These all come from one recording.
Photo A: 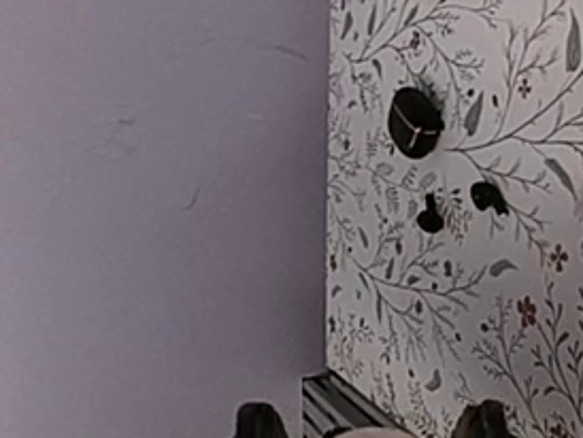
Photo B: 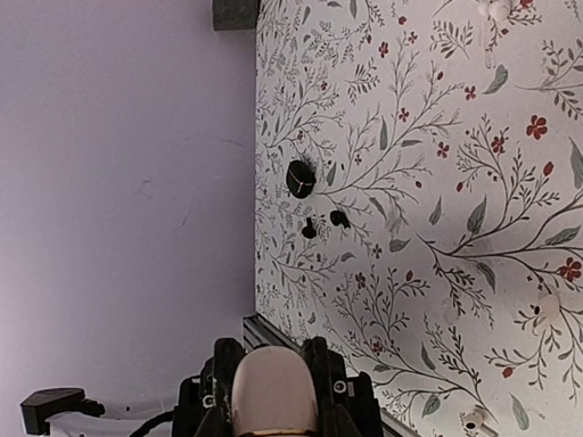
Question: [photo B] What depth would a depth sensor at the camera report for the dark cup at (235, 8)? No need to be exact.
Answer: 0.69 metres.

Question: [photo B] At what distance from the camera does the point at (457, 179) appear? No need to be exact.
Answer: 0.29 metres.

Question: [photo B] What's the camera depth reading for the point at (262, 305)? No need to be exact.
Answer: 0.71 metres.

